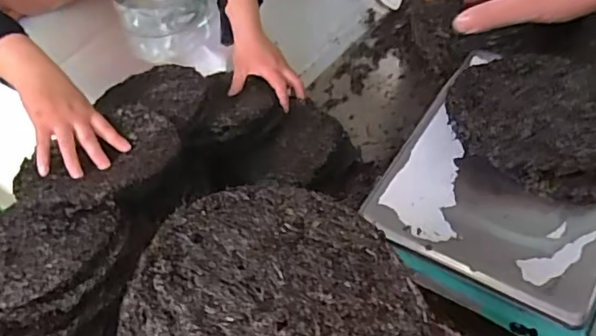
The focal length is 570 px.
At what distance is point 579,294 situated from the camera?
54.7 cm

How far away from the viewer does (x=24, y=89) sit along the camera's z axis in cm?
68.3

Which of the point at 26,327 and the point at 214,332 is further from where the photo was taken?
the point at 26,327

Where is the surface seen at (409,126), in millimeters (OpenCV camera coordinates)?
(179, -65, 953)

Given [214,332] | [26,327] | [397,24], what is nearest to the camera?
[214,332]

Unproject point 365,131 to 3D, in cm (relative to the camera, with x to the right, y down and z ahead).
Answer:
(10.8, -5.6, 94.4)

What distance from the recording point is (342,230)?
1.361ft

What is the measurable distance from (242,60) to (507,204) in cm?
48.1

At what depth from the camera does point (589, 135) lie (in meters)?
0.626

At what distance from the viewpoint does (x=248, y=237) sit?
1.287 feet

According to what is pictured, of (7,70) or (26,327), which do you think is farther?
(7,70)

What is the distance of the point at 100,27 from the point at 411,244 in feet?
2.741

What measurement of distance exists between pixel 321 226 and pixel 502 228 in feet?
0.863

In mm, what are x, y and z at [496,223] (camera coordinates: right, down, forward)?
(203, 58, 597)

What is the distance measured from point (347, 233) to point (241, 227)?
0.078m

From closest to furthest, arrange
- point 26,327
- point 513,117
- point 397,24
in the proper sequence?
1. point 26,327
2. point 513,117
3. point 397,24

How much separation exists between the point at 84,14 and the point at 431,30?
0.662 metres

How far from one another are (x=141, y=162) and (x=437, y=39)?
54.3 centimetres

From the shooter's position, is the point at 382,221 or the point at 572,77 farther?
the point at 572,77

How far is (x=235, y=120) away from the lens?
804 millimetres

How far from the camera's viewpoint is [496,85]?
2.250ft

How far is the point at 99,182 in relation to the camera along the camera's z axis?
25.01 inches

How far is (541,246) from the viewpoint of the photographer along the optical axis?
0.573 meters
